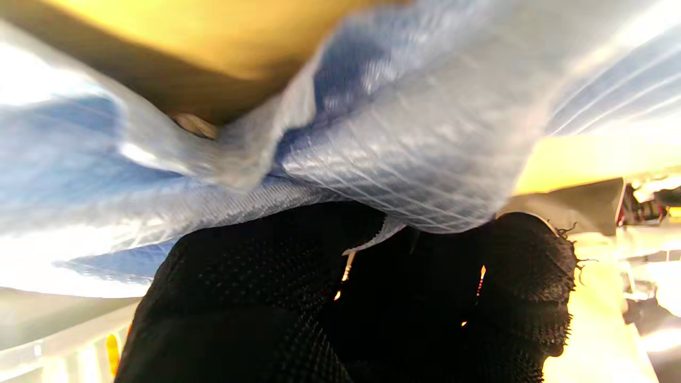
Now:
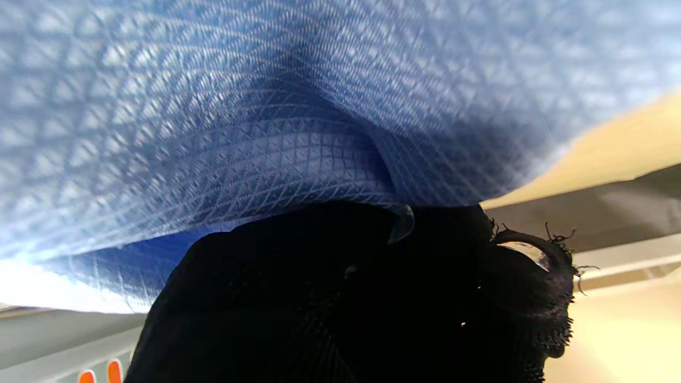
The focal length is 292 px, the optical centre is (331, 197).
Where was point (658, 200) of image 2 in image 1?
[562, 209]
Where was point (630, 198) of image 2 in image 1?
[543, 206]
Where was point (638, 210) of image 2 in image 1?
[547, 215]
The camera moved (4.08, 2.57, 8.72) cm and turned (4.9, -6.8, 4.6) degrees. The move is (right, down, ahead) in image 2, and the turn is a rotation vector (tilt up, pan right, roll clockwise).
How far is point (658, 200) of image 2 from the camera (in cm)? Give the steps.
In image 1: (562, 209)
Lens distortion: too large to triangulate
Depth ≈ 40.7 cm
